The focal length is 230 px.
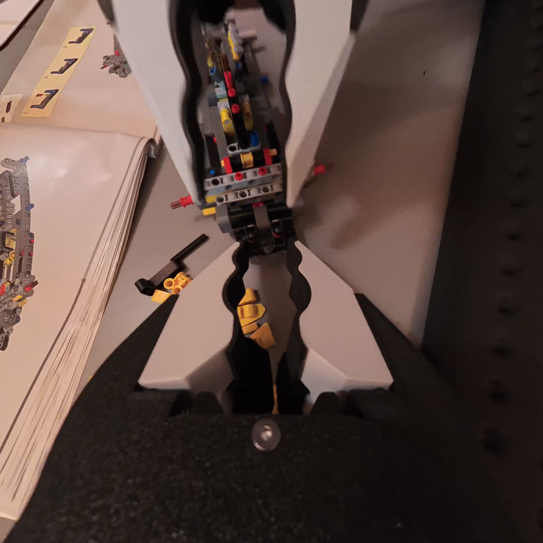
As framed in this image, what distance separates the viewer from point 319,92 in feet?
0.283

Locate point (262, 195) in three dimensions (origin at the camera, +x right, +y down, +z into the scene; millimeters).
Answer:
(-6, -51, 158)

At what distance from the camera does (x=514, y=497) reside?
4.01 inches

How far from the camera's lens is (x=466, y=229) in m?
0.143

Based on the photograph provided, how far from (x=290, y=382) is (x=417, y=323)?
0.086 metres

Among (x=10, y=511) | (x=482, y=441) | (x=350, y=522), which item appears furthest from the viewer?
(x=10, y=511)

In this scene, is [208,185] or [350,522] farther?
[208,185]

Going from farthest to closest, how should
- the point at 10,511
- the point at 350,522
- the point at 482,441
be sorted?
the point at 10,511, the point at 482,441, the point at 350,522

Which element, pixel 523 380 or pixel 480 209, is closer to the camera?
pixel 523 380

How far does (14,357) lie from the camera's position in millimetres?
162

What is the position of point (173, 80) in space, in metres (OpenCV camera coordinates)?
(-0.036, -0.070, 0.086)

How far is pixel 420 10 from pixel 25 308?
420 millimetres

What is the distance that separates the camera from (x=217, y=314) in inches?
3.36

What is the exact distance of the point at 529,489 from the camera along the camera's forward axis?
102 mm

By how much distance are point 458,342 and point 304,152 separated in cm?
12.5

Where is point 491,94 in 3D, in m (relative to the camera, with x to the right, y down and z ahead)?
(0.156, -0.126, 0.167)

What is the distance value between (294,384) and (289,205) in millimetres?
104

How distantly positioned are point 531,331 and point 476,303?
26 mm

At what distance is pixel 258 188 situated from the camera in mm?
160

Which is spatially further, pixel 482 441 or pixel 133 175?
pixel 133 175

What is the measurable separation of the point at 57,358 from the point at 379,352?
203 millimetres

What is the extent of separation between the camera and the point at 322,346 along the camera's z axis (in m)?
0.074

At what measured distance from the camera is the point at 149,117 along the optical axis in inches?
8.26
